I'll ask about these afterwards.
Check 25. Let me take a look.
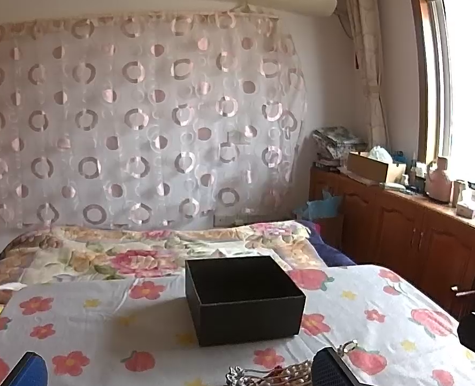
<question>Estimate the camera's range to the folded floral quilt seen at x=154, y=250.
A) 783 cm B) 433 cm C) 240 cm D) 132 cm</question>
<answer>D) 132 cm</answer>
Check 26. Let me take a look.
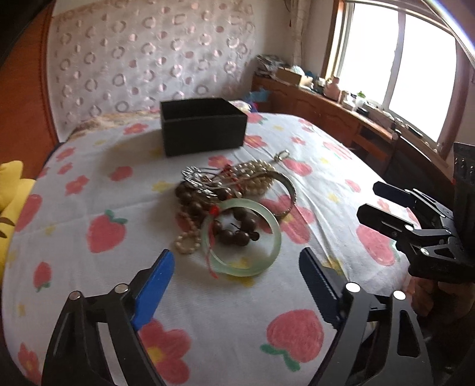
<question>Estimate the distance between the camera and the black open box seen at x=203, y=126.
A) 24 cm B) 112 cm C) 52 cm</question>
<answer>A) 24 cm</answer>
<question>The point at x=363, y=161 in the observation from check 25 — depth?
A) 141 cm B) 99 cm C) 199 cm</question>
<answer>C) 199 cm</answer>
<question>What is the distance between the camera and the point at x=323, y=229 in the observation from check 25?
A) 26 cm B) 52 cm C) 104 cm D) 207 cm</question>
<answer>D) 207 cm</answer>
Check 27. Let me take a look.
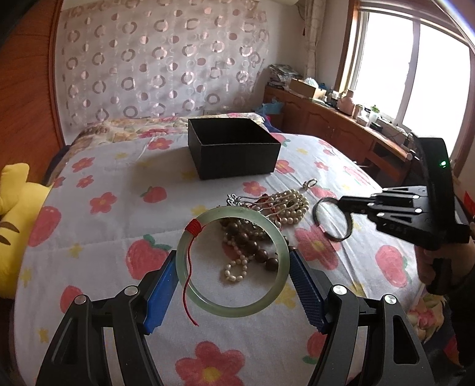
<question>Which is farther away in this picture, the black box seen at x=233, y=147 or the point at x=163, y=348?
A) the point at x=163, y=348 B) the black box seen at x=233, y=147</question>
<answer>B) the black box seen at x=233, y=147</answer>
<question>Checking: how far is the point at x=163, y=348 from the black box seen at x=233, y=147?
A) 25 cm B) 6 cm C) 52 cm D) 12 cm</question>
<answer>A) 25 cm</answer>
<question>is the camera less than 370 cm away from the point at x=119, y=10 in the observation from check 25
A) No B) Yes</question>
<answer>B) Yes</answer>
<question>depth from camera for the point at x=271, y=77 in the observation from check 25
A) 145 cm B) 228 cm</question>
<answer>B) 228 cm</answer>
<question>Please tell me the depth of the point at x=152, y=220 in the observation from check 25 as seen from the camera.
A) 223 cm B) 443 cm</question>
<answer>A) 223 cm</answer>
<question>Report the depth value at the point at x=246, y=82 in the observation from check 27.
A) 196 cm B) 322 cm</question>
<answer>A) 196 cm</answer>
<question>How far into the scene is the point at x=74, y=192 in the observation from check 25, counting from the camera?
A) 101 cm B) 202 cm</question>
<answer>B) 202 cm</answer>
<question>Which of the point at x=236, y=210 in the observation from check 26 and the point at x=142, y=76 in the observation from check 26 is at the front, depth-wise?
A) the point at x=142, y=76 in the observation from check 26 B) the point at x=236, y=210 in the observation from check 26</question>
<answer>B) the point at x=236, y=210 in the observation from check 26</answer>
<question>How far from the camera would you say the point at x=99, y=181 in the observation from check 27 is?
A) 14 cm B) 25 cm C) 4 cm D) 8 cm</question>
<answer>B) 25 cm</answer>
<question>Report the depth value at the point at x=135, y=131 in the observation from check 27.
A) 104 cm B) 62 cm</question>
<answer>A) 104 cm</answer>
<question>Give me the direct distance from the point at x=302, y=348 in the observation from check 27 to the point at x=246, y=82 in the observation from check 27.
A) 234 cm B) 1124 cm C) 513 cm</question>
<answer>A) 234 cm</answer>
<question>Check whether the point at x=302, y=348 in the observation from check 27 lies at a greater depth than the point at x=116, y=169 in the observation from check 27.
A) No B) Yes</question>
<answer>A) No</answer>
